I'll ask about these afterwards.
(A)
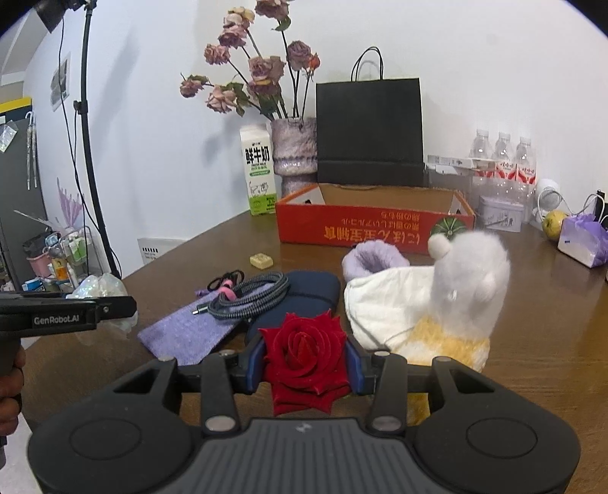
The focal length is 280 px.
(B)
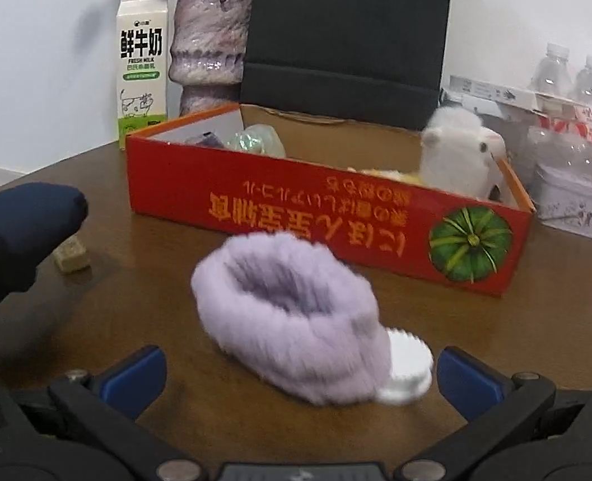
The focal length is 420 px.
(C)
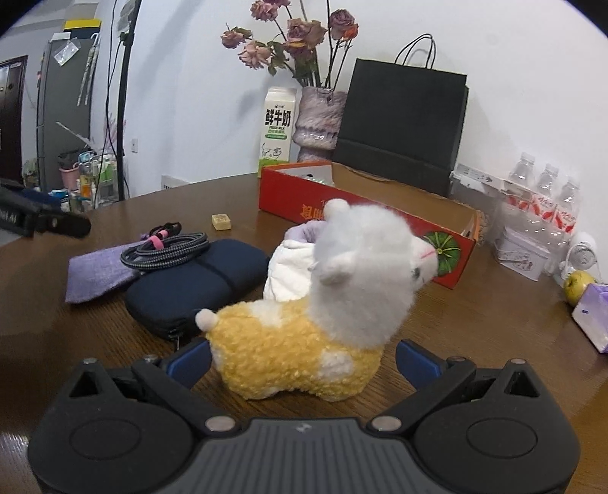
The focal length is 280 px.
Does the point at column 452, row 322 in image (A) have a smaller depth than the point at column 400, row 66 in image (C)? Yes.
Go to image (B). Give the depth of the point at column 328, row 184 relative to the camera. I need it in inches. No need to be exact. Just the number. 11
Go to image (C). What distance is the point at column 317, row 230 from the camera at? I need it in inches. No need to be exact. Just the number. 11
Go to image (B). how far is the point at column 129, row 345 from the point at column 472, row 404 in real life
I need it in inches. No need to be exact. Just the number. 7
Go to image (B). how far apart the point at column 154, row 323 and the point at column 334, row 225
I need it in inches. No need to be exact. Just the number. 6
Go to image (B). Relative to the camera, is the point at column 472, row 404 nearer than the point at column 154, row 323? Yes.
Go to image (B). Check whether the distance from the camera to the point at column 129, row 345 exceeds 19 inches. No.
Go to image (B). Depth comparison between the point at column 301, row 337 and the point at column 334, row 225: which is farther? point at column 334, row 225
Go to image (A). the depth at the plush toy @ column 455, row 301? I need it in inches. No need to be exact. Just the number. 6
